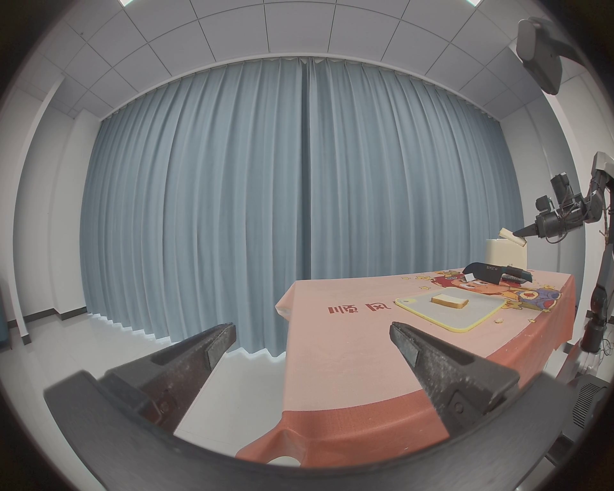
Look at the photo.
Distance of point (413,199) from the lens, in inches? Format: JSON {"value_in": 48.0}
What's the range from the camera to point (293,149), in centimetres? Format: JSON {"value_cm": 115.6}
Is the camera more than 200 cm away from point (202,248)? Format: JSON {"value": false}
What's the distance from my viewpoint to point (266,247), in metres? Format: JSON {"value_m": 1.158}
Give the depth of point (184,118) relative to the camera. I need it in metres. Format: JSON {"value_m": 1.127}
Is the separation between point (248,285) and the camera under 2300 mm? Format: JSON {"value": true}
